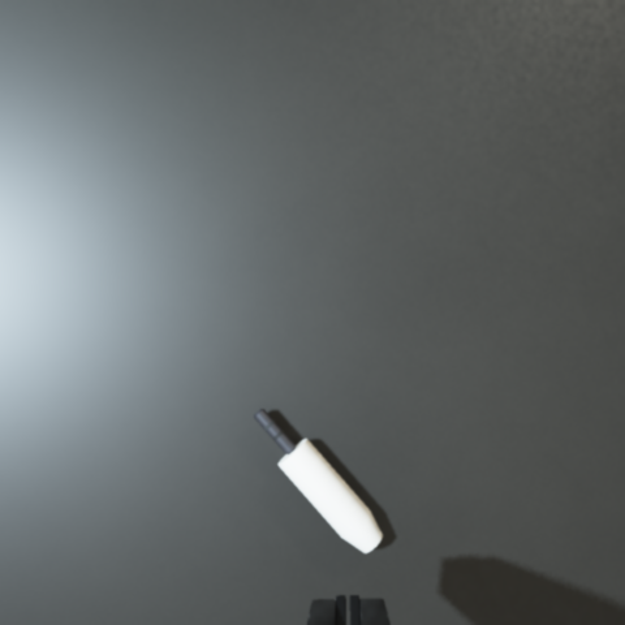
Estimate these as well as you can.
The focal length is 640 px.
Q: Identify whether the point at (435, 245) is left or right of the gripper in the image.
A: Right.
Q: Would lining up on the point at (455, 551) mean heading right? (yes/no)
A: Yes.
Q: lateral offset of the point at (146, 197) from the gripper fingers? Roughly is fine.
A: 5 cm to the left.
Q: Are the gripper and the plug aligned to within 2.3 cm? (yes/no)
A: Yes.
